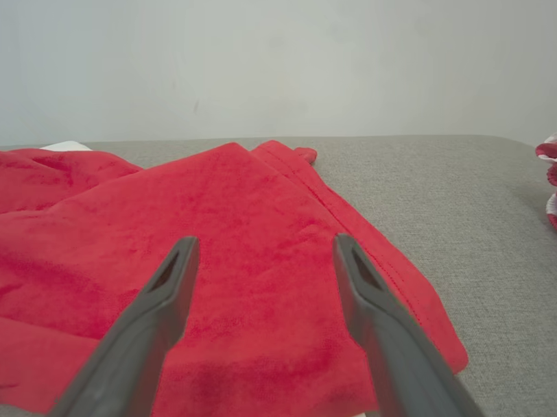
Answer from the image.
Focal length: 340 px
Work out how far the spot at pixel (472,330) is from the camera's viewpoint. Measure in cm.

17.7 centimeters from the camera.

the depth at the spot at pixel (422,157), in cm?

Maybe 36.8 centimeters.

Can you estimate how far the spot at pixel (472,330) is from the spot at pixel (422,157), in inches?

About 9.1 inches.

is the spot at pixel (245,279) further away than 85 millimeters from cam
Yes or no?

Yes

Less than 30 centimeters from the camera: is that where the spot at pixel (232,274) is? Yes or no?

Yes

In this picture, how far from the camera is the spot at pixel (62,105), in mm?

About 581 millimeters from the camera.

